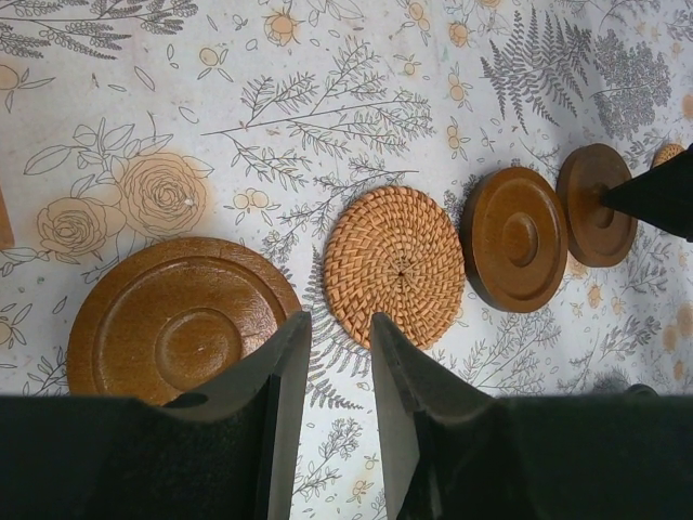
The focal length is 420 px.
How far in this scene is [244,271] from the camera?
0.212 m

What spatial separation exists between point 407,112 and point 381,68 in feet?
0.104

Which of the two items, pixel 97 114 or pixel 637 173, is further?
pixel 637 173

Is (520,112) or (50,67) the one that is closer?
(50,67)

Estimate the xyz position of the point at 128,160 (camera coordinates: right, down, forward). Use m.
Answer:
(-0.104, -0.049, 0.197)

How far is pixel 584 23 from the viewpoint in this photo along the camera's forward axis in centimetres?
37.9

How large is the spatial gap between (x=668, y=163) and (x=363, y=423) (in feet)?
0.995

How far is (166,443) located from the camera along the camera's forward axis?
3.9cm

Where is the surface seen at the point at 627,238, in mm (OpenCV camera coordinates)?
(259, -25, 388)

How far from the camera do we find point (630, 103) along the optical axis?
41.5cm

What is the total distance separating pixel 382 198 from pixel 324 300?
0.072 m

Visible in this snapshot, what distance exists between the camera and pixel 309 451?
23.7cm

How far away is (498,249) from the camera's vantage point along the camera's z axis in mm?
304

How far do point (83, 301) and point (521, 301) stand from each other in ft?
0.903

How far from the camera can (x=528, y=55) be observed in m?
0.340

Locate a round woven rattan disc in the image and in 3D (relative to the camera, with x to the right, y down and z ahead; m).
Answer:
(395, 265), at (0.029, 0.000, 0.262)

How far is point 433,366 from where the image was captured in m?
0.094

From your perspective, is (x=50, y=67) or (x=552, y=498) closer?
(x=552, y=498)
